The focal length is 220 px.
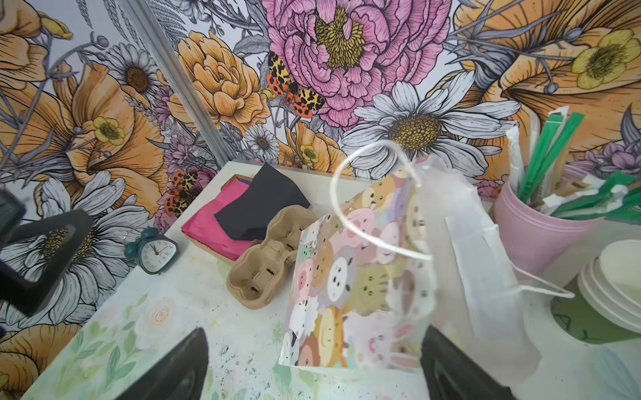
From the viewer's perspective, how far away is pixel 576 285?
0.937 ft

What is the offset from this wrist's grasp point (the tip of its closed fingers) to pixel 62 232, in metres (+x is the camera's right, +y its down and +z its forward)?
(-0.197, -0.035, 0.082)

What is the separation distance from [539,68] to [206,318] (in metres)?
0.70

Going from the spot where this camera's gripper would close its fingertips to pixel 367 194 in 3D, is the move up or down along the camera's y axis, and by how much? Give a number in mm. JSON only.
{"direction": "up", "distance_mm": 68}

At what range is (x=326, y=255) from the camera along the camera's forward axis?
27.9cm

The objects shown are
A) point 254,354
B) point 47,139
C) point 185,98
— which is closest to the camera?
point 254,354

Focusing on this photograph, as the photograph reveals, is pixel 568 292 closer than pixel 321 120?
Yes

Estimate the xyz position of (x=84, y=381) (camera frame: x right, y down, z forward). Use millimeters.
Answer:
(-455, 313, 441)

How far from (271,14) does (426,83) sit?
1.059ft

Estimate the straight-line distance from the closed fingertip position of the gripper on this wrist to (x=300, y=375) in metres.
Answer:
0.34

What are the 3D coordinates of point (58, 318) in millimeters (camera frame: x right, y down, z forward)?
(-592, 230, 517)

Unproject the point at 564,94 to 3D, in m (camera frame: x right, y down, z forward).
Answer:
(0.376, -0.167, 0.338)

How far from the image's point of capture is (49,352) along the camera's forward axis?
1.688 feet

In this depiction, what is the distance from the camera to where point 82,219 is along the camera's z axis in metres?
0.18

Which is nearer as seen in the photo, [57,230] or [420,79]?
[57,230]

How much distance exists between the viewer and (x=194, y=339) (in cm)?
8.7

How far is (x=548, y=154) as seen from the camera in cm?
29.7

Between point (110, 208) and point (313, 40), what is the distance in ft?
2.01

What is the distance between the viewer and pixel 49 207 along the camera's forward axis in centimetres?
47.3

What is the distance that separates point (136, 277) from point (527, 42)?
884mm

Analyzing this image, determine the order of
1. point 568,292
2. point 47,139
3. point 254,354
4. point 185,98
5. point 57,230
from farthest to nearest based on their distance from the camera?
1. point 185,98
2. point 47,139
3. point 254,354
4. point 568,292
5. point 57,230

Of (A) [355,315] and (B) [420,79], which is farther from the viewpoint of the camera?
(B) [420,79]

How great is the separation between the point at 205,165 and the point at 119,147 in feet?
0.81

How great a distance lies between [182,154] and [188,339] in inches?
29.56

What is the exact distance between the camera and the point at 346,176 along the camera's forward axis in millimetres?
650

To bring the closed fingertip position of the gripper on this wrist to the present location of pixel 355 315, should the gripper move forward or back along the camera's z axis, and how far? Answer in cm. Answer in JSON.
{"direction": "forward", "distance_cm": 10.3}

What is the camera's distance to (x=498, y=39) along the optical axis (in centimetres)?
32.7
